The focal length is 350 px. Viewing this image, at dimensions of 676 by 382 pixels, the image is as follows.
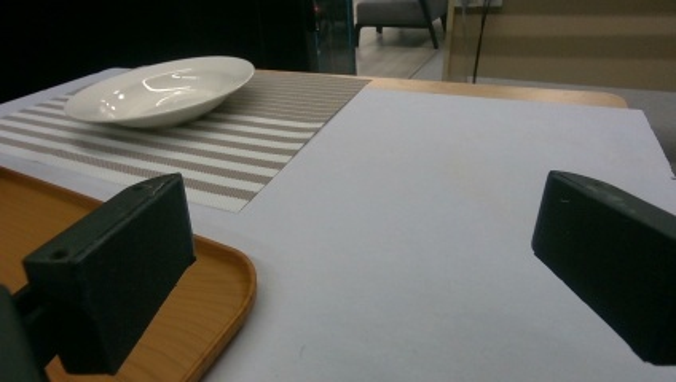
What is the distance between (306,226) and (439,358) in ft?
0.38

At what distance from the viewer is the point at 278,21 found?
1437 mm

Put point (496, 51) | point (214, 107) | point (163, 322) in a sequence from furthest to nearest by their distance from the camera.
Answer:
point (496, 51) → point (214, 107) → point (163, 322)

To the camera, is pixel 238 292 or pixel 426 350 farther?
pixel 238 292

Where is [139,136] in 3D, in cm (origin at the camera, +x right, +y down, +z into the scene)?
(-21.8, -6.0, 37.9)

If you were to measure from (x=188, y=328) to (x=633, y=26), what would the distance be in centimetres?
157.9

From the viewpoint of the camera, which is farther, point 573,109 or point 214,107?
point 214,107

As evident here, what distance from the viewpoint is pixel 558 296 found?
0.17m

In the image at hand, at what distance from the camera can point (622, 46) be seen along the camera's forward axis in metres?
1.20

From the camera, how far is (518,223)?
219 mm

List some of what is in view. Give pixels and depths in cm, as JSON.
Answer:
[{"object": "white table cover", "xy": [447, 207], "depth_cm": 23.8}]

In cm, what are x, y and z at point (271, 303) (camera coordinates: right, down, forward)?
(-3.5, 6.1, 18.7)

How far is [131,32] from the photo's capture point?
1.07m

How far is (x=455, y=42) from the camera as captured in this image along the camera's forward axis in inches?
55.63

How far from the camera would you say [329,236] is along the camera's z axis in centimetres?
22.5

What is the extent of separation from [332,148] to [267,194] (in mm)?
83

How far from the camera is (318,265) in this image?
20.6 centimetres

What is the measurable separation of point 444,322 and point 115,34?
4.068ft
